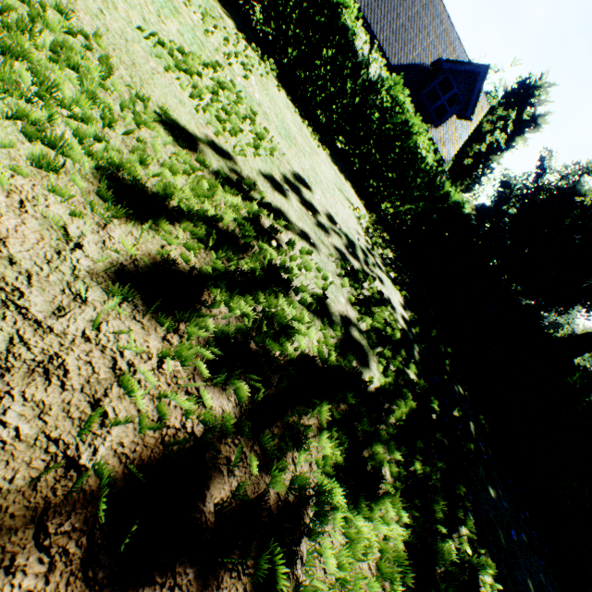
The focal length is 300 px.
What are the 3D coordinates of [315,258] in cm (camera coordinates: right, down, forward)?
(22, -42, 332)

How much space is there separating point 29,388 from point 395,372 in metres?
3.10

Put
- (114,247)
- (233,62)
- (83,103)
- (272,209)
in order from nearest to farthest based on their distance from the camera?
(114,247), (83,103), (272,209), (233,62)

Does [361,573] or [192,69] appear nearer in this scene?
[361,573]

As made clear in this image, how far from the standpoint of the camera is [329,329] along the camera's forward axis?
2656 millimetres

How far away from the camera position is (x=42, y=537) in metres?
0.83

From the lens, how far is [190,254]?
1.75m

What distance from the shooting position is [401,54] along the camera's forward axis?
15641 millimetres

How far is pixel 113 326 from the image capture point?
1267 millimetres

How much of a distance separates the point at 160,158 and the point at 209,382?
1686mm

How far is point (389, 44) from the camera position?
49.9ft

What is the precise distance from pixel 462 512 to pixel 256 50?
8.77 metres

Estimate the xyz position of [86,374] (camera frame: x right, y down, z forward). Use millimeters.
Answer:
(-785, 293, 1109)

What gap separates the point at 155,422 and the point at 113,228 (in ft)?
3.23

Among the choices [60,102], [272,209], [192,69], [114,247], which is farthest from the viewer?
[192,69]

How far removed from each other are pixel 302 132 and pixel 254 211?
465 cm

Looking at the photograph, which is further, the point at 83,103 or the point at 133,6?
the point at 133,6

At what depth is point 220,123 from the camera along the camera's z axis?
11.0ft

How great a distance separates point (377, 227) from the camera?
800 centimetres

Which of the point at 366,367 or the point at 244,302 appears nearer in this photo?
the point at 244,302

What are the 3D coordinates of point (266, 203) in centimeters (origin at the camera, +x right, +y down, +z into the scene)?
(-30, -95, 303)

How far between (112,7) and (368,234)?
5238mm

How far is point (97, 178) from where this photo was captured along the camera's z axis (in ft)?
5.30
